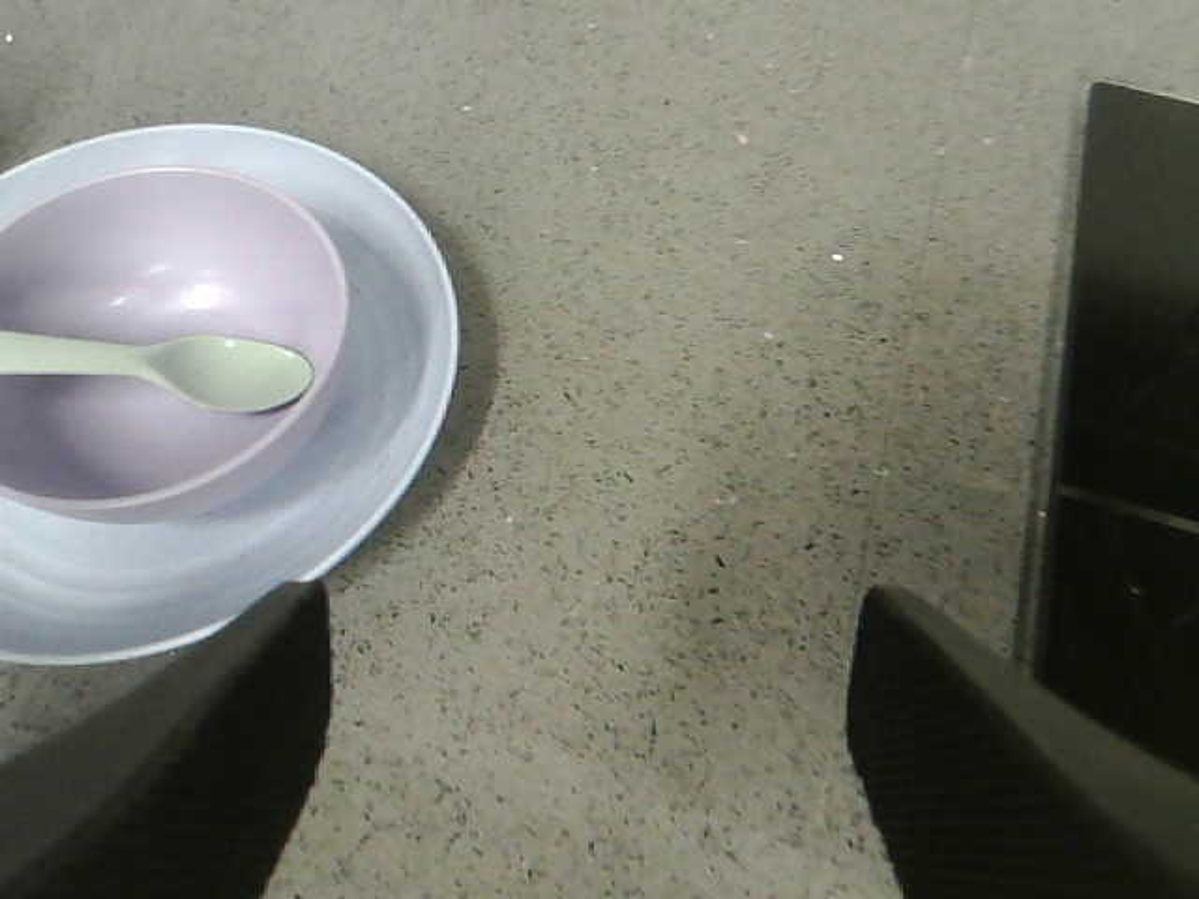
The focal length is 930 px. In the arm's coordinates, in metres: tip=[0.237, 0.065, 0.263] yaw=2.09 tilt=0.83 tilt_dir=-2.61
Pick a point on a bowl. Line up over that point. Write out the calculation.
Bowl: at (177, 251)
Spot straight below the gripper: (592, 781)
Gap right in the picture ≈ -0.159 m
Gap up in the picture ≈ 0.184 m
Picture right, in the arm's axes = (cos(yaw), sin(yaw)) = (cos(2.09), sin(2.09)) = (-0.496, 0.868)
Picture up, in the arm's axes = (-sin(yaw), cos(yaw)) = (-0.868, -0.496)
Move = gap right × picture right + gap up × picture up = -0.159 × (-0.496, 0.868) + 0.184 × (-0.868, -0.496) = (-0.081, -0.229) m
Target = tip + move = (0.237, 0.065) + (-0.081, -0.229) = (0.156, -0.164) m
Distance to move = √((-0.081)² + (-0.229)²) = 0.243 m
Lined up already (within 0.02 m)? 0.243 ≥ 0.02, so no
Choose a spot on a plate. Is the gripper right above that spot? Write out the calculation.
Plate: at (94, 590)
Spot straight below the gripper: (592, 781)
Gap right in the picture ≈ -0.164 m
Gap up in the picture ≈ 0.057 m
Picture right, in the arm's axes = (cos(yaw), sin(yaw)) = (cos(2.09), sin(2.09)) = (-0.496, 0.868)
Picture up, in the arm's axes = (-sin(yaw), cos(yaw)) = (-0.868, -0.496)
Move = gap right × picture right + gap up × picture up = -0.164 × (-0.496, 0.868) + 0.057 × (-0.868, -0.496) = (0.032, -0.171) m
Target = tip + move = (0.237, 0.065) + (0.032, -0.171) = (0.269, -0.106) m
Distance to move = √(0.032² + (-0.171)²) = 0.174 m
Lined up (within 0.02 m)? 0.174 ≥ 0.02, so no
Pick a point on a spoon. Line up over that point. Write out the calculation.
Spoon: at (218, 373)
Spot straight below the gripper: (592, 781)
Gap right in the picture ≈ -0.135 m
Gap up in the picture ≈ 0.134 m
Picture right, in the arm's axes = (cos(yaw), sin(yaw)) = (cos(2.09), sin(2.09)) = (-0.496, 0.868)
Picture up, in the arm's axes = (-sin(yaw), cos(yaw)) = (-0.868, -0.496)
Move = gap right × picture right + gap up × picture up = -0.135 × (-0.496, 0.868) + 0.134 × (-0.868, -0.496) = (-0.049, -0.184) m
Target = tip + move = (0.237, 0.065) + (-0.049, -0.184) = (0.188, -0.119) m
Distance to move = √((-0.049)² + (-0.184)²) = 0.190 m
Lined up already (within 0.02 m)? 0.190 ≥ 0.02, so no
